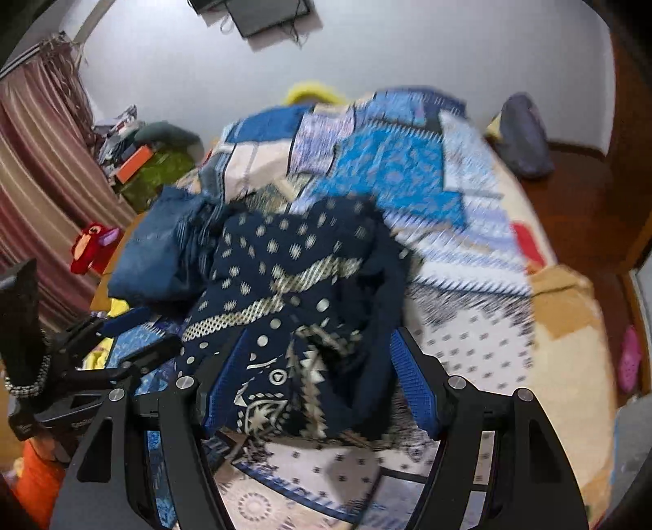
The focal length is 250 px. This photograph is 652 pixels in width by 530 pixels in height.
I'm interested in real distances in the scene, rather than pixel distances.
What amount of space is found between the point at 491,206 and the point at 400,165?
7.28 inches

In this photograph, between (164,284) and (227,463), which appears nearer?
(227,463)

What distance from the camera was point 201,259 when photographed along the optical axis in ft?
1.190

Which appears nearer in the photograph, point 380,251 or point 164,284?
point 380,251

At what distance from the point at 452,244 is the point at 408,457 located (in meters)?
0.253

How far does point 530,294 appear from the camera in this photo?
0.688ft

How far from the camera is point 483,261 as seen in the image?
10.22 inches

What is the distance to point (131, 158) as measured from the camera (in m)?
1.105

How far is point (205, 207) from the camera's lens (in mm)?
400

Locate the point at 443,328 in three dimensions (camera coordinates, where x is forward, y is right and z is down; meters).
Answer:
(0.228, 0.127, 0.059)

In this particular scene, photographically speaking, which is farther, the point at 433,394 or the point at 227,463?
the point at 227,463

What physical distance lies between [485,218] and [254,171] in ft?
1.677

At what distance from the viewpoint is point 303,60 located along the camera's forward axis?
983mm

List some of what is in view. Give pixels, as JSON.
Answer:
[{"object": "grey bag", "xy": [526, 139]}, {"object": "curtain", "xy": [37, 171]}]

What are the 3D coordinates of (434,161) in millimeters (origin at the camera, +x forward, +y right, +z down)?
(412, 222, -207)

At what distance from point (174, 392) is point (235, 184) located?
597 mm

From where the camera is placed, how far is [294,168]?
22.68 inches

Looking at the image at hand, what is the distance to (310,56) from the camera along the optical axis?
958mm
